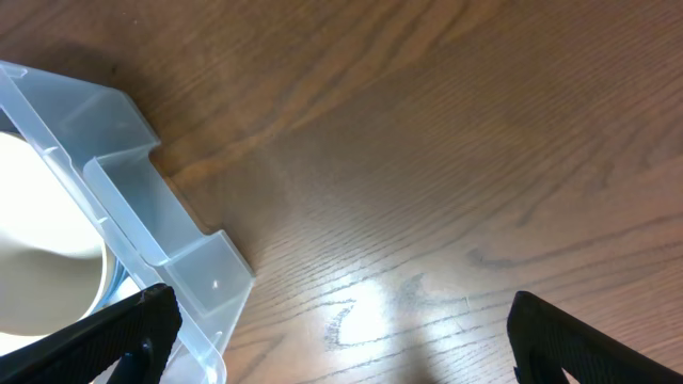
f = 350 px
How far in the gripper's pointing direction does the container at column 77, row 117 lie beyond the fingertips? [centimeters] Estimated 18 cm.
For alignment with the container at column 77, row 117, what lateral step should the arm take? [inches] I'd say 8 in to the left.
